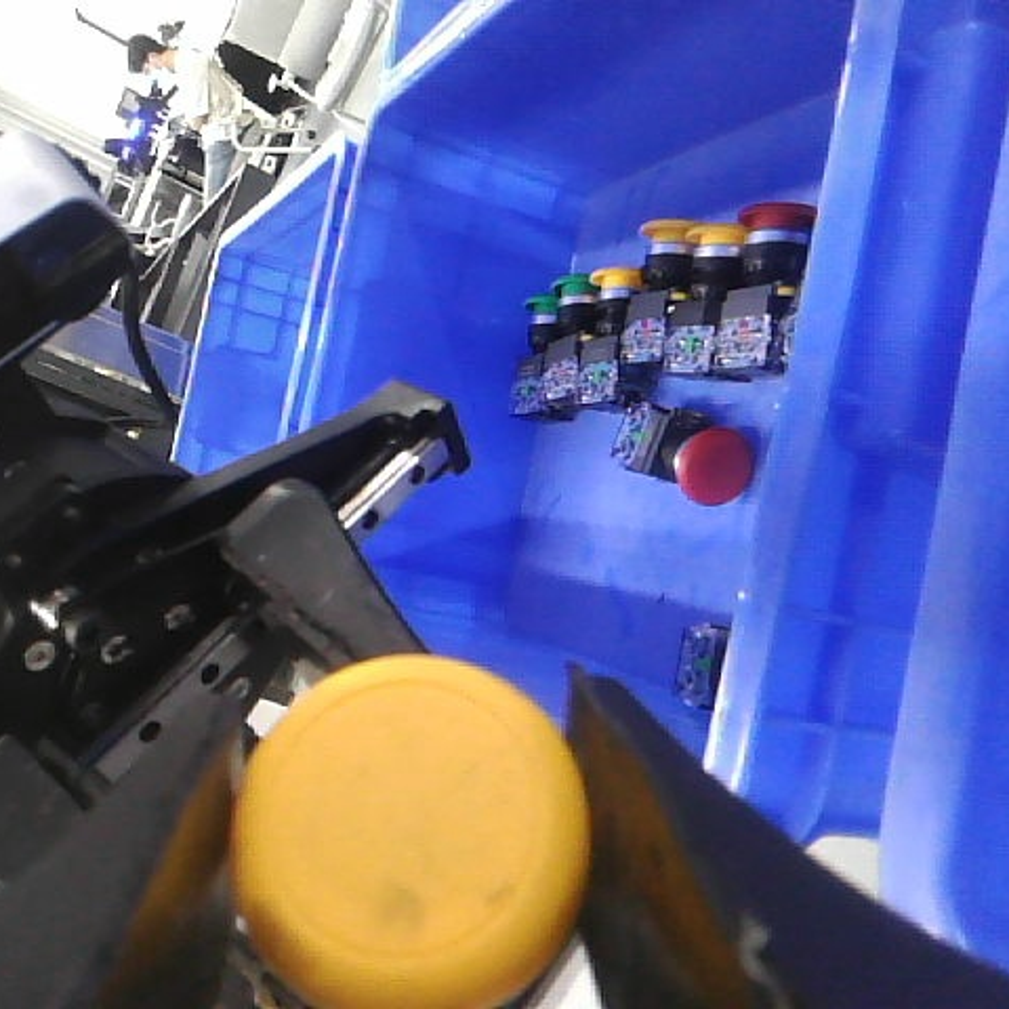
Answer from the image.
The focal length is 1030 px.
The true width of the red button located at (715, 461) is 3.8 centimetres.
The camera depth at the blue crate located at (272, 274) is 104.1 centimetres.
